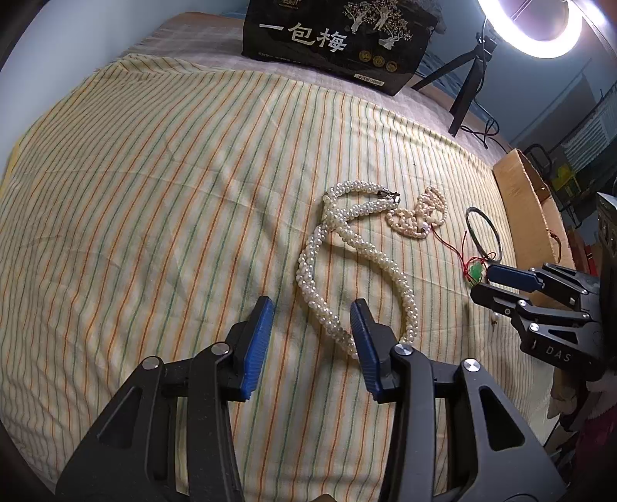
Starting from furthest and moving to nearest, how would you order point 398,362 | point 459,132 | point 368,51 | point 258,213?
point 459,132
point 368,51
point 258,213
point 398,362

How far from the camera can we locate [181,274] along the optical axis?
11.4 centimetres

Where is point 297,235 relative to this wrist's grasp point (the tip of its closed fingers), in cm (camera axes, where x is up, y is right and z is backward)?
(4.0, -0.6, -1.4)

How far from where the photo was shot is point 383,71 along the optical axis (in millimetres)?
255

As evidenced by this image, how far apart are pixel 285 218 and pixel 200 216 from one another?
0.172 ft

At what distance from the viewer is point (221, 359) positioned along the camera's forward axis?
2.78 inches

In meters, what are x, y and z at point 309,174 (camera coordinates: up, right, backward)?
(0.049, 0.000, -0.167)

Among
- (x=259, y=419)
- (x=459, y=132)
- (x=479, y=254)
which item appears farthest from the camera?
(x=459, y=132)

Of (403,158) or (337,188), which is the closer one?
(337,188)

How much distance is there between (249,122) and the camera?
0.17m

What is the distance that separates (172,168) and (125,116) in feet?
0.29

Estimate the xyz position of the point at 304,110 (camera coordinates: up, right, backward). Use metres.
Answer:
(0.125, -0.004, -0.199)

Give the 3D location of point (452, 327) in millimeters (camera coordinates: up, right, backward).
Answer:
(-66, 113, -153)

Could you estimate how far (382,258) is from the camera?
152 mm

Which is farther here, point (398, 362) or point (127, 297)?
point (127, 297)

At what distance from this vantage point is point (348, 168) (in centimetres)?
18.4

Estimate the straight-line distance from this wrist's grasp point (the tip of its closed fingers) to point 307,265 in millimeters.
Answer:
22

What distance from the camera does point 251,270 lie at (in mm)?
127

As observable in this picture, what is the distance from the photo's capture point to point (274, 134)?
6.83 inches

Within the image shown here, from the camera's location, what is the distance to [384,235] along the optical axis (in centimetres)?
16.6

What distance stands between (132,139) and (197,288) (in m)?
0.13

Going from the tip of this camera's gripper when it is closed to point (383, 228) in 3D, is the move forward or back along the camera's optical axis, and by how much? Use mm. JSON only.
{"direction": "forward", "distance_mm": 38}

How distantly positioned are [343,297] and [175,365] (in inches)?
3.88

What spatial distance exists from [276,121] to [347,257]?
127mm

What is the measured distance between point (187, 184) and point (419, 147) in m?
0.24

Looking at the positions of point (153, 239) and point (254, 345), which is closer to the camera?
point (254, 345)

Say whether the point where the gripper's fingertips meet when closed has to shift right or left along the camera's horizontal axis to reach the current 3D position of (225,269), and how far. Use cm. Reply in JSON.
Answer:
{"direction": "left", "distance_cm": 4.5}
